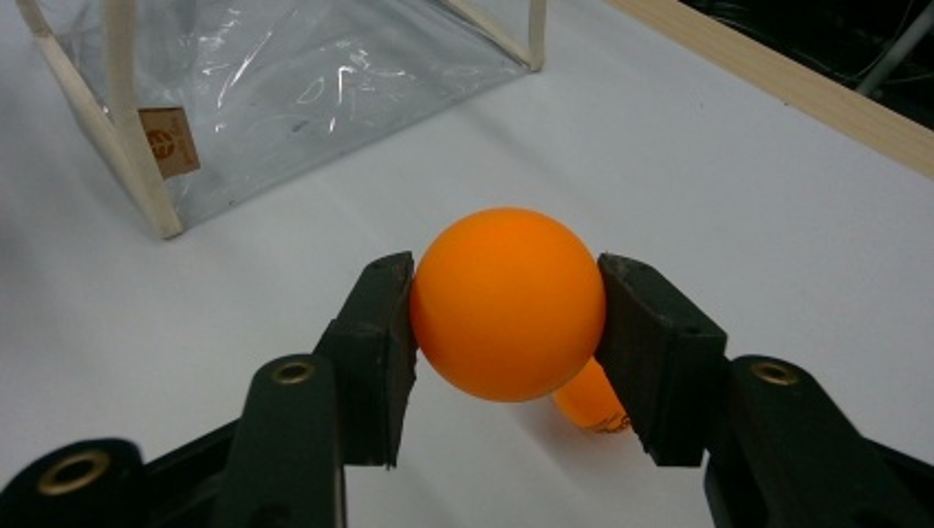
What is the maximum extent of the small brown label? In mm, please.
29

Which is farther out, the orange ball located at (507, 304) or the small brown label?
small brown label

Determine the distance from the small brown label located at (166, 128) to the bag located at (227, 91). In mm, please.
98

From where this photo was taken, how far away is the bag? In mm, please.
292

